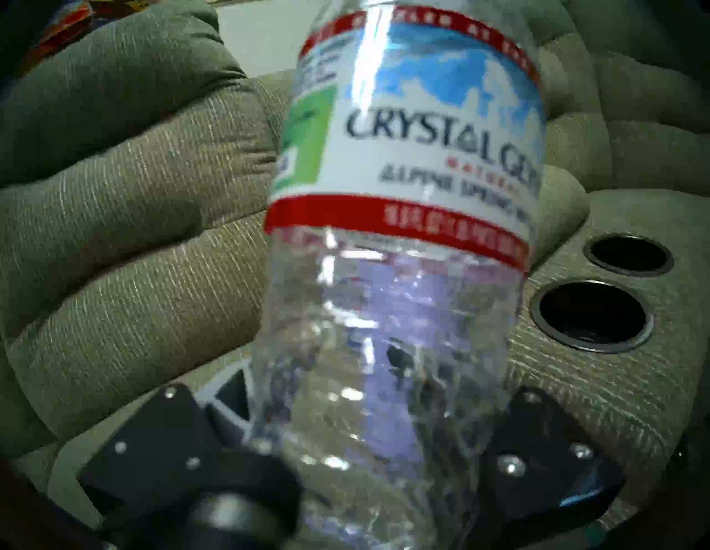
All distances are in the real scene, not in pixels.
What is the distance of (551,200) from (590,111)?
2.018ft

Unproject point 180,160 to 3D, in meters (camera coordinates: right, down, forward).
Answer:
(-0.260, -0.170, 0.373)

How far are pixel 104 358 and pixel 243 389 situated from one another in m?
0.402

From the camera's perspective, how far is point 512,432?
62 mm

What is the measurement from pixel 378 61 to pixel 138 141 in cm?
47.6

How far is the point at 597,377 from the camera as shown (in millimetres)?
152

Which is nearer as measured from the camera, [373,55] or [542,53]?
[373,55]

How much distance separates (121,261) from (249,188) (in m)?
0.231

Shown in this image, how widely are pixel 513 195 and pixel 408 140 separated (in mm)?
31

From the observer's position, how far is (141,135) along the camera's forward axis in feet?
1.208

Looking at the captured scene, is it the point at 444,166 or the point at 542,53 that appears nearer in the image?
the point at 444,166

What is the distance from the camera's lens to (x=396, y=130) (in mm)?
61

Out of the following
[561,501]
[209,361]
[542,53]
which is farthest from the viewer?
[542,53]

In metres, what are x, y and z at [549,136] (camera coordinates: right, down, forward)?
(0.491, -0.344, 0.595)

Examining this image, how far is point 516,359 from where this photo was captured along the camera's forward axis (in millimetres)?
194

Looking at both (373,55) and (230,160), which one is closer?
(373,55)

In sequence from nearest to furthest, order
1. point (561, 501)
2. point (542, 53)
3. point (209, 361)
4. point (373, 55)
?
1. point (561, 501)
2. point (373, 55)
3. point (209, 361)
4. point (542, 53)

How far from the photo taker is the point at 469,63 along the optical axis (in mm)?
60

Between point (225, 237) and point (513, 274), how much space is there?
413 millimetres

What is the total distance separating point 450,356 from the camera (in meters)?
0.060

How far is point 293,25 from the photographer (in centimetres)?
74.7

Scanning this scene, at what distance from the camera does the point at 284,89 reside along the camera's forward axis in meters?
0.549

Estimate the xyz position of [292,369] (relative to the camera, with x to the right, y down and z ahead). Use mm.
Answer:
(-15, 24, 65)
